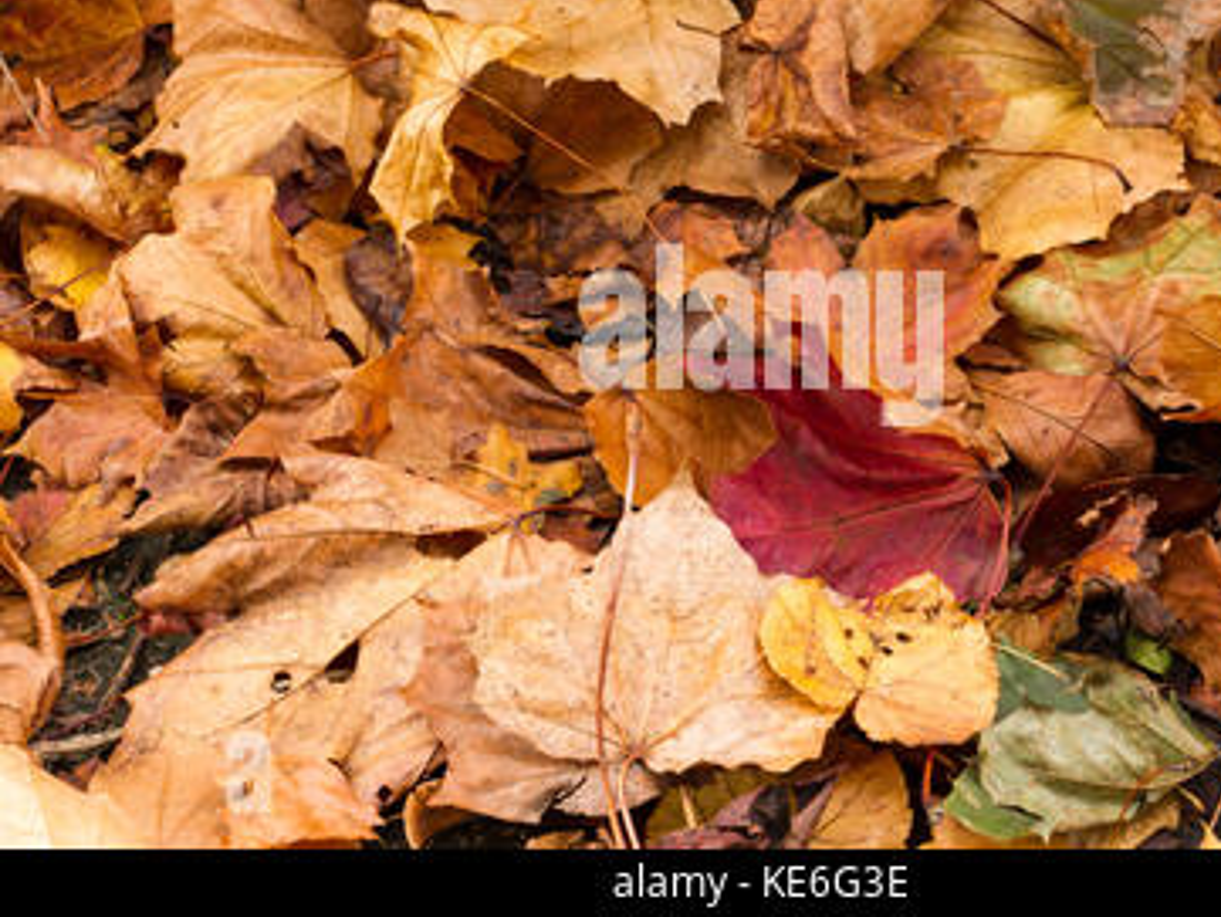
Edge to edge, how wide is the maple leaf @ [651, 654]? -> 10.4 centimetres
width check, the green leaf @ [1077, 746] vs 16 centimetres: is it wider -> no
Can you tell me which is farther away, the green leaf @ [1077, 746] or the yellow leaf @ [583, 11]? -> the yellow leaf
